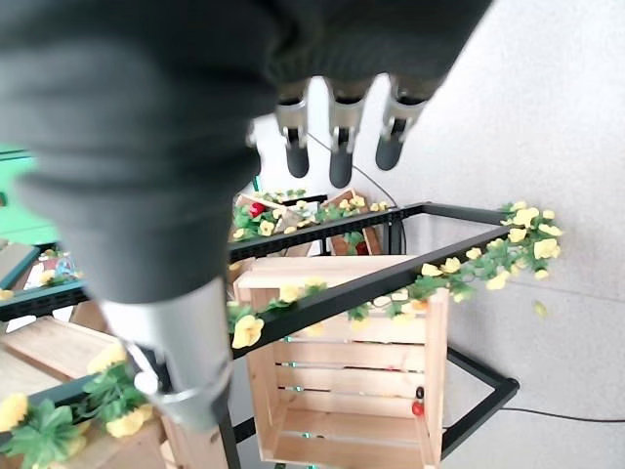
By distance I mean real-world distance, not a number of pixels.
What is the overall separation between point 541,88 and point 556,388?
78.9 cm

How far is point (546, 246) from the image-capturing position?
64.5cm

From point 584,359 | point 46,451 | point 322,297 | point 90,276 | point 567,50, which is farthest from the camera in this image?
point 584,359

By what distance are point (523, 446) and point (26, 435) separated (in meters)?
1.295

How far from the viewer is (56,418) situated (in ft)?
0.872

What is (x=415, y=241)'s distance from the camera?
3.785ft

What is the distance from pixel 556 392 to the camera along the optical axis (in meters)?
0.860

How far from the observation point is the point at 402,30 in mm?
71

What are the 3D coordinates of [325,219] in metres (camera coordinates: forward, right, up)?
(1.083, 0.104, 0.108)

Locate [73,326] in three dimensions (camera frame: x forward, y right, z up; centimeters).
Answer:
(48.5, -34.7, -12.0)

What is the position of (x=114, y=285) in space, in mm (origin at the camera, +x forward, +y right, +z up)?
(63, -37, -7)

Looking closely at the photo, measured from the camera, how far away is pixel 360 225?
0.933 metres

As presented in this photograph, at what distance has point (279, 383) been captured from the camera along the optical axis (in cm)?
87.7

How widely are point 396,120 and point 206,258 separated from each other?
117 millimetres

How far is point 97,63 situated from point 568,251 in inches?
38.97

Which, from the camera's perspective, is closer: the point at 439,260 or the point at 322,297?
the point at 322,297

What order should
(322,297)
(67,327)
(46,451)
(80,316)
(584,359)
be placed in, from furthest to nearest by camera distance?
1. (584,359)
2. (80,316)
3. (67,327)
4. (322,297)
5. (46,451)

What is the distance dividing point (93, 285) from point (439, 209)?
107.0 cm

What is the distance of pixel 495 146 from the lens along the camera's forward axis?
2.717 feet

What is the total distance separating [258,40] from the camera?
0.055m

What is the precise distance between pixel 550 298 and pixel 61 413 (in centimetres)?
102.9

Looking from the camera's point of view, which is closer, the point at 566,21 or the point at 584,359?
the point at 566,21

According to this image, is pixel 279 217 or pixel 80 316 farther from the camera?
pixel 279 217
